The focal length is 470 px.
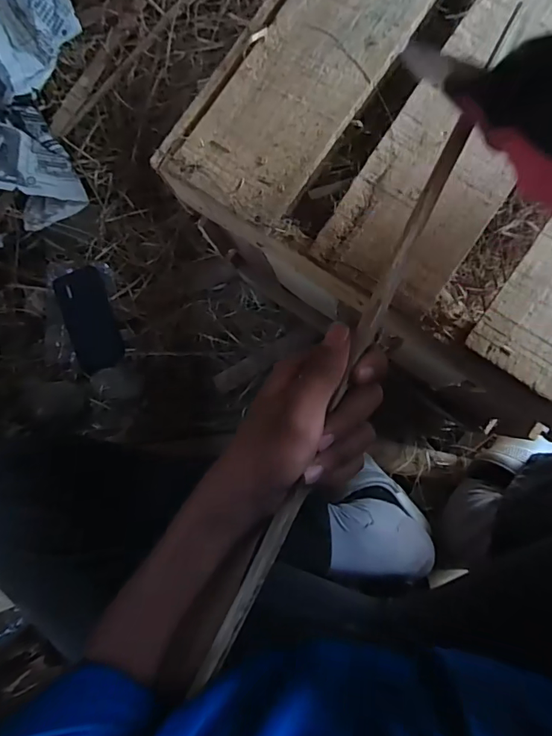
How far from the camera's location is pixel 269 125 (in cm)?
33.6

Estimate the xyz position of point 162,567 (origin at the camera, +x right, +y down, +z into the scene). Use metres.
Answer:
(-0.082, 0.144, 0.343)

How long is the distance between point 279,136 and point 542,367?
23.5 cm

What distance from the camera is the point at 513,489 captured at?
1.748ft

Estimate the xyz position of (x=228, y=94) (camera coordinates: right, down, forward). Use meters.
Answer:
(-0.035, -0.199, 0.345)

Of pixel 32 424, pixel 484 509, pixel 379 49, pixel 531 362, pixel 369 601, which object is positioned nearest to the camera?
pixel 531 362

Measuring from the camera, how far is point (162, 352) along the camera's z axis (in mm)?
749

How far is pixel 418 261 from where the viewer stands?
1.037 ft

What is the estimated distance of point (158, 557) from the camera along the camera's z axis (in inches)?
13.56

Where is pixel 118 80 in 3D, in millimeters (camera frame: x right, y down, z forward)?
(-256, -468, 769)

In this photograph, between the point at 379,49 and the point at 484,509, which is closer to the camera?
the point at 379,49

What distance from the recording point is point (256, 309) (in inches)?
28.86

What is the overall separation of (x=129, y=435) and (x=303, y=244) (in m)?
0.542

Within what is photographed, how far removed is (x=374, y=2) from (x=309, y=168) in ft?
0.420

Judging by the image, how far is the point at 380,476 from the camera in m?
0.595

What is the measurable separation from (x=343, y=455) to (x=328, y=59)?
0.276 metres

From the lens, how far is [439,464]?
25.39 inches

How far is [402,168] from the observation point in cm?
32.3

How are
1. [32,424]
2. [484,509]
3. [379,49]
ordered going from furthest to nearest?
[32,424], [484,509], [379,49]

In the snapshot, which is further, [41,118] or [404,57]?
[41,118]

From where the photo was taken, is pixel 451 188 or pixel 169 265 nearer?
pixel 451 188

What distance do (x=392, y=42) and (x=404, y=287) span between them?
0.573 feet

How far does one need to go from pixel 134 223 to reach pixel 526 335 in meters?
0.660
